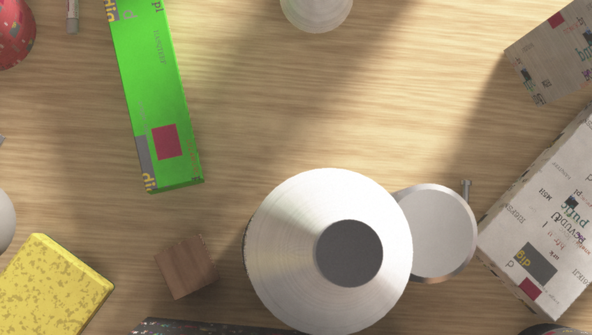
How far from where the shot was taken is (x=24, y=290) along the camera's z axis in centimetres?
64.4

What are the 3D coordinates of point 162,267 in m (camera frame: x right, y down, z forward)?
(-0.098, 0.073, 0.652)

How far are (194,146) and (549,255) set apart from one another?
279 millimetres

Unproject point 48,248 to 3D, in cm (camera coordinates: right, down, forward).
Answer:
(-18.0, 5.9, 64.8)

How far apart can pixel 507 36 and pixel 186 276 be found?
32.2cm

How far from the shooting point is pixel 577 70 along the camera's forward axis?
62.2 centimetres

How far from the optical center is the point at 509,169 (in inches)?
28.17

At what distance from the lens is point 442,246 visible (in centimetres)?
58.3

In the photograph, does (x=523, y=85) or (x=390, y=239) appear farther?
(x=523, y=85)

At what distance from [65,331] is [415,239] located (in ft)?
0.860

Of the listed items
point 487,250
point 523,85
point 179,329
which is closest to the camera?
point 179,329

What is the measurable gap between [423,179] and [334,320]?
0.285 meters

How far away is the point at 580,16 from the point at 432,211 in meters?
0.158

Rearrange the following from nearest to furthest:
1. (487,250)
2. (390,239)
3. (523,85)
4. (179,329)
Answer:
(390,239)
(179,329)
(487,250)
(523,85)

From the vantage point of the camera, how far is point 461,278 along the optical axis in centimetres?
70.5

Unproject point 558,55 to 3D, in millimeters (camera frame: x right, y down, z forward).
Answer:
(188, -80, 637)

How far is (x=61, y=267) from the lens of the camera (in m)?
0.647

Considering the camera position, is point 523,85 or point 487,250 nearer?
point 487,250

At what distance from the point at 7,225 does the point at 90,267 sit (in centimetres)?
7.4

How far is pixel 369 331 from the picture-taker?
696 millimetres

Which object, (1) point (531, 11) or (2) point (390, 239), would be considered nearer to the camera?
(2) point (390, 239)

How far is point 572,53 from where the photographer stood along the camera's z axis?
2.020 feet

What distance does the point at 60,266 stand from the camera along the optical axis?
64.7cm
